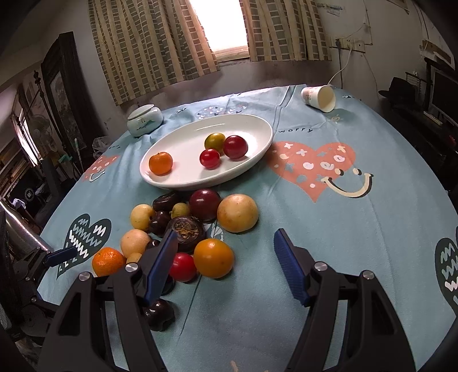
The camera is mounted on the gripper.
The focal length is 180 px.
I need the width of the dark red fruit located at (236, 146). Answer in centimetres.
roughly 3.8 cm

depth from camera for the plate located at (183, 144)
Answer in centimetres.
roughly 38.9 cm

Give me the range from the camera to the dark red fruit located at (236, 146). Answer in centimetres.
roughly 27.0 cm

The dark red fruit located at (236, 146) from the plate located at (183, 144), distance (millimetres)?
roughly 169 mm

